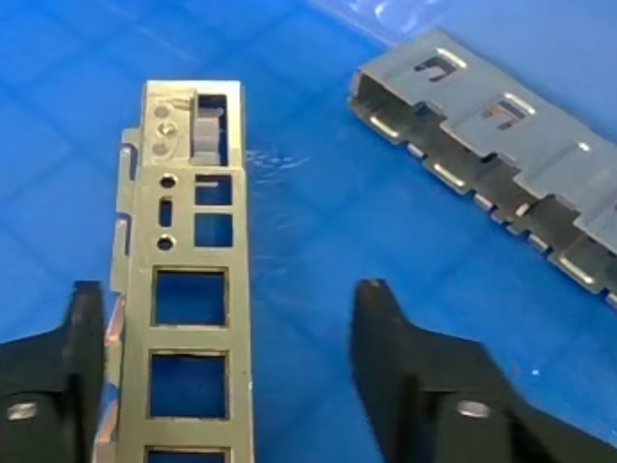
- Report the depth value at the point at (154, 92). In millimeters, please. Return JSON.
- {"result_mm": 202}
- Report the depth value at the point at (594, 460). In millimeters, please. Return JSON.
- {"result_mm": 114}
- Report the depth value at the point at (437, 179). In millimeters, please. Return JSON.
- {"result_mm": 218}
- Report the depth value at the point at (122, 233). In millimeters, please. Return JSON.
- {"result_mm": 177}
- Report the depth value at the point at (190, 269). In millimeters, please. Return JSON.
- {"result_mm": 169}
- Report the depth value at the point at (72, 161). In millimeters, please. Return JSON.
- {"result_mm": 204}
